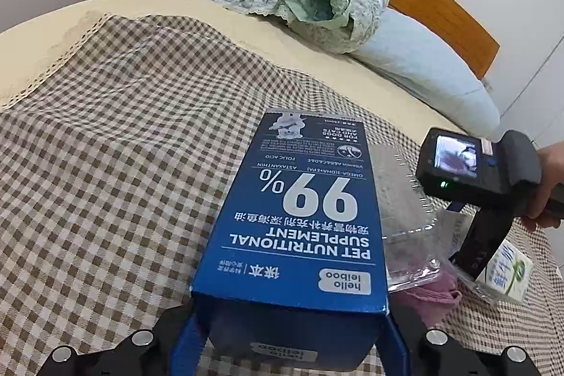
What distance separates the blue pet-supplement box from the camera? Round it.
8 cm
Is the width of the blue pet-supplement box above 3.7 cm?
yep
